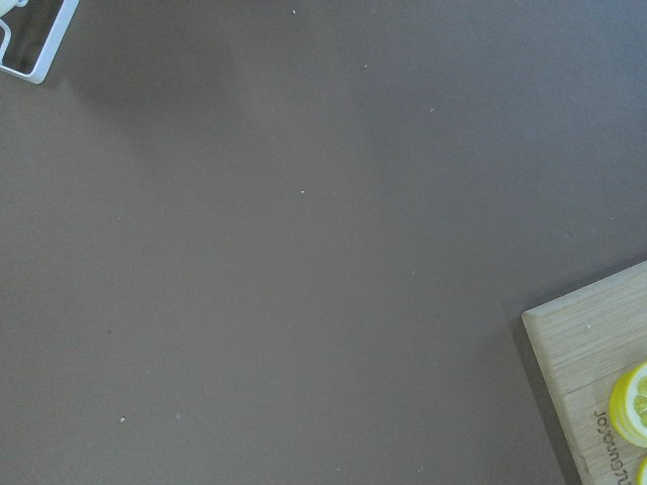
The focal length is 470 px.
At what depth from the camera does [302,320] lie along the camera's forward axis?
0.35 metres

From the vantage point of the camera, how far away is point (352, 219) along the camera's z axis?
35.2 cm

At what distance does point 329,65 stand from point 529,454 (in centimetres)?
33.4

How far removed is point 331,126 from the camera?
0.35m

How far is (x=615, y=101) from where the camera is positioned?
375 millimetres

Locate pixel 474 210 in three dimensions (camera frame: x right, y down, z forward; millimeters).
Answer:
(116, -27, 361)

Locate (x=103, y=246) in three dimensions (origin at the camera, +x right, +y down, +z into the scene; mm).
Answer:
(-157, 1, 334)

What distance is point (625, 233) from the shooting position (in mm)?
373

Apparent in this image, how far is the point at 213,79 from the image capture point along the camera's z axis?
34.5 centimetres

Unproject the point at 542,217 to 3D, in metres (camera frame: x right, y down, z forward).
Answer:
(0.170, -0.021, 0.366)

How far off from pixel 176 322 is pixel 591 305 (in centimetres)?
30.7

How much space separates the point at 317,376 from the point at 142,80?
25.1 centimetres

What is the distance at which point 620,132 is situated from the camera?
1.229 feet

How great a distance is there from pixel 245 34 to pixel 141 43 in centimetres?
7.5

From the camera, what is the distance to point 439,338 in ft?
1.17

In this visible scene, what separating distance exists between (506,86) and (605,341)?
0.681 feet

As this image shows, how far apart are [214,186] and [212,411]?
0.534ft

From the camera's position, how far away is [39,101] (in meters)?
0.33
